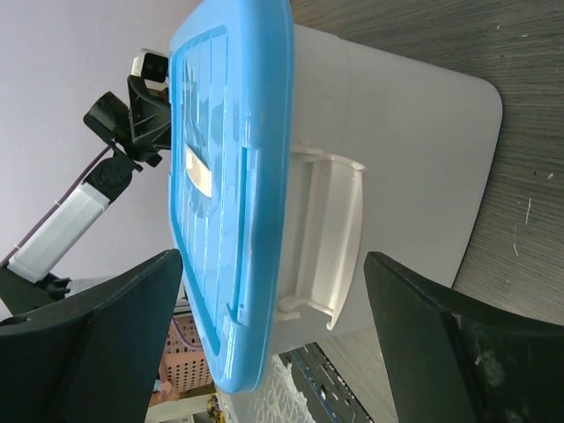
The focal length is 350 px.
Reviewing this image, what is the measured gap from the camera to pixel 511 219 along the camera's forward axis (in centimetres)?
22.7

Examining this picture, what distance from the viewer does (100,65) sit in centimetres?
76.2

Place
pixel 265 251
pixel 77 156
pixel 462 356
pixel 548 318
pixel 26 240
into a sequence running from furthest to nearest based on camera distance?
pixel 77 156, pixel 26 240, pixel 548 318, pixel 265 251, pixel 462 356

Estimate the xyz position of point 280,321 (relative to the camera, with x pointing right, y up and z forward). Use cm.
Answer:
(0.2, -5.6, 18.2)

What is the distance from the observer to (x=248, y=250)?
0.158m

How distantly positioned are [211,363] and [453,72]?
0.803 ft

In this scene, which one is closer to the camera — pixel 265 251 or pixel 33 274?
pixel 265 251

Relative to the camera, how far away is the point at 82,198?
0.553 meters

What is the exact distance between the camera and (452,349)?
0.075m

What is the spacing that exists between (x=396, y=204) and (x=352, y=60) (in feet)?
0.283

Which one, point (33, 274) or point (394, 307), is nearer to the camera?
point (394, 307)

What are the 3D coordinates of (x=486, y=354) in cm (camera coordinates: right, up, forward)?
(3.9, -2.6, 6.3)

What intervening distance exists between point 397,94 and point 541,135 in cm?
9.8

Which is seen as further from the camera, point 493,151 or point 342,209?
point 493,151

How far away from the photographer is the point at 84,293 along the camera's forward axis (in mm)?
92

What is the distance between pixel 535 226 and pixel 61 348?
251mm

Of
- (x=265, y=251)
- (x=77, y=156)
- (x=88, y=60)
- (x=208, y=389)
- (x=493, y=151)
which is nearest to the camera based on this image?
(x=265, y=251)

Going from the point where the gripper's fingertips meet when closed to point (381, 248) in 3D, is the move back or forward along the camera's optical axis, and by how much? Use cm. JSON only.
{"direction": "forward", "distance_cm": 6.6}

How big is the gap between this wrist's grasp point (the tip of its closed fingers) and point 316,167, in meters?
0.049

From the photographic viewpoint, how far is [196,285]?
29.6cm

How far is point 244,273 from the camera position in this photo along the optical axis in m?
0.164

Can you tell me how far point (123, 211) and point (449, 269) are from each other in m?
0.825

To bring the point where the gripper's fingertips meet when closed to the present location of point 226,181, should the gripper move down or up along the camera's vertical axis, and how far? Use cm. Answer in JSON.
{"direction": "up", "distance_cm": 3.5}

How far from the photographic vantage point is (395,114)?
0.190 meters

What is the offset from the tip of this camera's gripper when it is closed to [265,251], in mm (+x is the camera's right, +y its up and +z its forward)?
(-3, 1, 8)

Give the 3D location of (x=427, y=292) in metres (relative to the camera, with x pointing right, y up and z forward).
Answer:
(0.041, -0.021, 0.095)

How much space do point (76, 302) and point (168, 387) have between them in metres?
1.122
